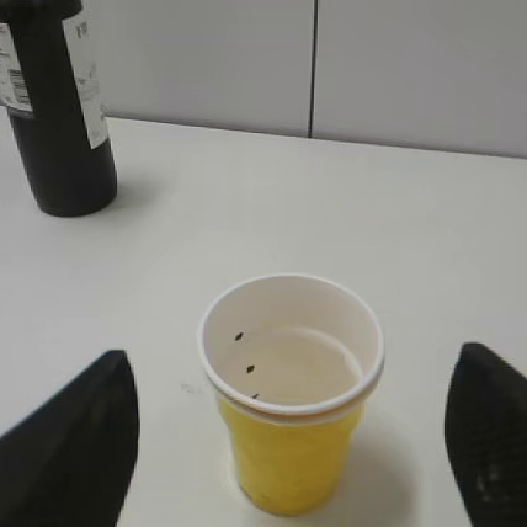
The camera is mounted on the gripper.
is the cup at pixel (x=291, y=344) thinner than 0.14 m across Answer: Yep
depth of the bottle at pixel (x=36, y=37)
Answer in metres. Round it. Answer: 0.34 m
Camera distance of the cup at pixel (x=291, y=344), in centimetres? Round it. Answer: 26 cm
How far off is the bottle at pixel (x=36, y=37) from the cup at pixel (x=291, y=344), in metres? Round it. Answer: 0.23 m
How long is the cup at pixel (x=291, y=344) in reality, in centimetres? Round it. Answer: 9 cm
